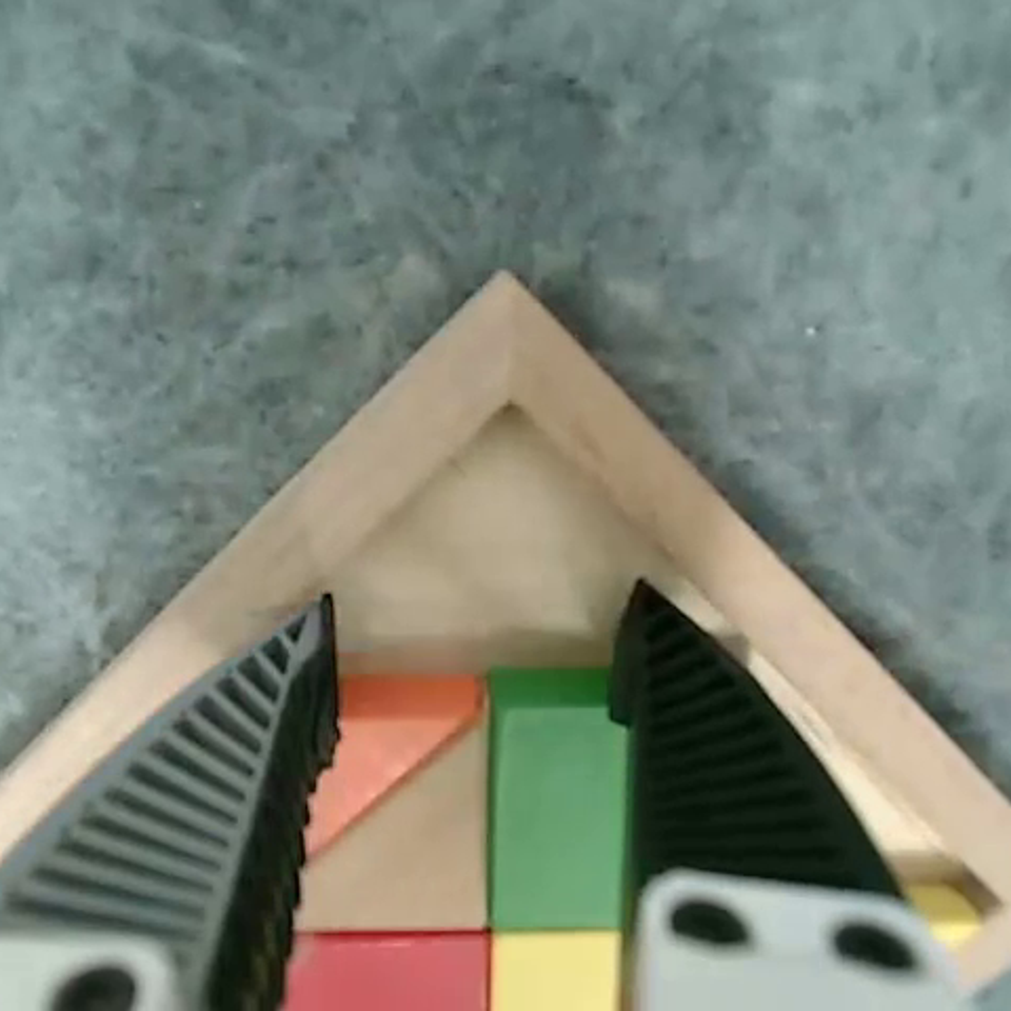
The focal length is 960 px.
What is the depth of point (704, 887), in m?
0.075
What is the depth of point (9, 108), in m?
0.104
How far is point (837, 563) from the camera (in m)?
0.123
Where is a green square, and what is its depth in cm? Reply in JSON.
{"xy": [559, 752], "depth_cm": 11.6}
